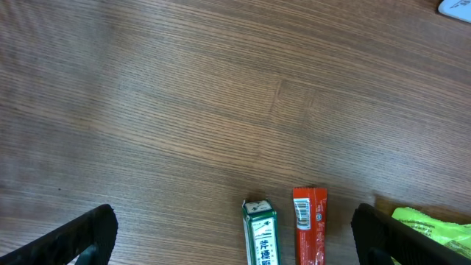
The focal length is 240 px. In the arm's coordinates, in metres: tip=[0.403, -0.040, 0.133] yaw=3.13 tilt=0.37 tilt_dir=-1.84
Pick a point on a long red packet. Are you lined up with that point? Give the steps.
Long red packet: pixel (310, 197)
Going straight down, the gripper lands at: (220, 152)
Gap right in the picture ~ 0.093 m
Gap up in the picture ~ -0.046 m
Picture right, in the arm's axes = (cos(yaw), sin(yaw)) = (cos(3.13), sin(3.13)) = (-1.000, 0.012)
Picture up, in the arm's axes = (-sin(yaw), cos(yaw)) = (-0.012, -1.000)
Move = gap right * picture right + gap up * picture up = 0.093 * (-1.000, 0.012) + (-0.046) * (-0.012, -1.000) = (-0.092, 0.047) m
Target = tip + move = (0.403, -0.040) + (-0.092, 0.047) = (0.311, 0.007) m
Distance to move = sqrt((-0.092)**2 + 0.047**2) = 0.103 m
Lined up (within 0.02 m)? 0.103 >= 0.02, so no
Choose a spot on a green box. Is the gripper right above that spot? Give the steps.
Green box: pixel (260, 224)
Going straight down, the gripper lands at: (220, 152)
Gap right in the picture ~ 0.038 m
Gap up in the picture ~ -0.064 m
Picture right, in the arm's axes = (cos(yaw), sin(yaw)) = (cos(3.13), sin(3.13)) = (-1.000, 0.012)
Picture up, in the arm's axes = (-sin(yaw), cos(yaw)) = (-0.012, -1.000)
Move = gap right * picture right + gap up * picture up = 0.038 * (-1.000, 0.012) + (-0.064) * (-0.012, -1.000) = (-0.037, 0.064) m
Target = tip + move = (0.403, -0.040) + (-0.037, 0.064) = (0.366, 0.024) m
Distance to move = sqrt((-0.037)**2 + 0.064**2) = 0.074 m
Lined up (within 0.02 m)? 0.074 >= 0.02, so no
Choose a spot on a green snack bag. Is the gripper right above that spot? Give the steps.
Green snack bag: pixel (450, 234)
Going straight down, the gripper lands at: (220, 152)
Gap right in the picture ~ 0.253 m
Gap up in the picture ~ -0.090 m
Picture right, in the arm's axes = (cos(yaw), sin(yaw)) = (cos(3.13), sin(3.13)) = (-1.000, 0.012)
Picture up, in the arm's axes = (-sin(yaw), cos(yaw)) = (-0.012, -1.000)
Move = gap right * picture right + gap up * picture up = 0.253 * (-1.000, 0.012) + (-0.090) * (-0.012, -1.000) = (-0.252, 0.093) m
Target = tip + move = (0.403, -0.040) + (-0.252, 0.093) = (0.151, 0.053) m
Distance to move = sqrt((-0.252)**2 + 0.093**2) = 0.269 m
Lined up (within 0.02 m)? 0.269 >= 0.02, so no
